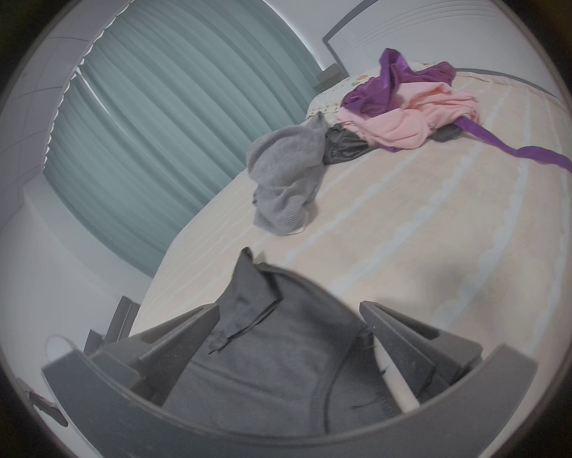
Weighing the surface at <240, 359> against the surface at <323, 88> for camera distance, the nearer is the surface at <240, 359>.
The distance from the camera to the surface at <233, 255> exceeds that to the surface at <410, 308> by 22 cm.
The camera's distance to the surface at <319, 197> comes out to 25 cm.
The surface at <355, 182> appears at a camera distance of 22 cm.
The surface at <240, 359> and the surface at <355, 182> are 28 cm apart.
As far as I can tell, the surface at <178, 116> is 96 cm from the camera.
